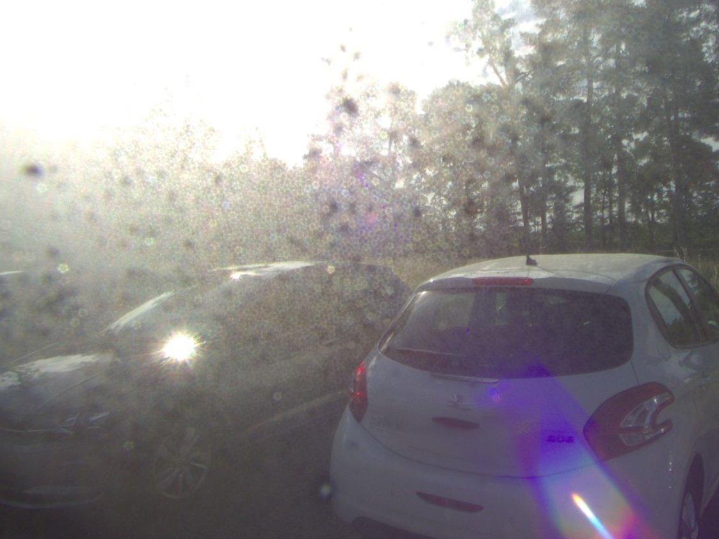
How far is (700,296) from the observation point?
3.50 m

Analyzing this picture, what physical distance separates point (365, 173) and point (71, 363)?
57.9 meters

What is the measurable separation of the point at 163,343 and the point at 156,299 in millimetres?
1256

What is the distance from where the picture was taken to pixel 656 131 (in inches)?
1706

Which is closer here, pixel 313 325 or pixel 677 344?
pixel 677 344

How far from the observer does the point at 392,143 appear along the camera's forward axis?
187 feet

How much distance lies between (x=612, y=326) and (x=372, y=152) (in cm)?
5809

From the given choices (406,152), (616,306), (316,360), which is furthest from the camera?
(406,152)

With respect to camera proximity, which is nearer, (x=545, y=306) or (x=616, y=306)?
(x=616, y=306)

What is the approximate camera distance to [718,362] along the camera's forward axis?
119 inches

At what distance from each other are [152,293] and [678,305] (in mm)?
4165

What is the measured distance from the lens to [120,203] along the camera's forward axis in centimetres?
2128

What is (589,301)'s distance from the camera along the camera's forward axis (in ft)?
8.69

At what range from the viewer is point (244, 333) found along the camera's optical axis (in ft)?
14.7

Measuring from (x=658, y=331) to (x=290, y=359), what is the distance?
274 cm

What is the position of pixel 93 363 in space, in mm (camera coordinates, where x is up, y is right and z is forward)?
(-560, -1623, 4057)

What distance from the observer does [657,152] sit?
162 feet

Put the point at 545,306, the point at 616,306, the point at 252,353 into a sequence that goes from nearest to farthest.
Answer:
1. the point at 616,306
2. the point at 545,306
3. the point at 252,353

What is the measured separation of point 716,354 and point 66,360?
3.89 meters

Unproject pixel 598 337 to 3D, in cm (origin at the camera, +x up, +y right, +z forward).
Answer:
(-27, 99, 251)

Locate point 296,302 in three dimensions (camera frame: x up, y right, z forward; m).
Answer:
(-0.33, -0.66, 6.75)

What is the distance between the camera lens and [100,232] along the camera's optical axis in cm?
3298
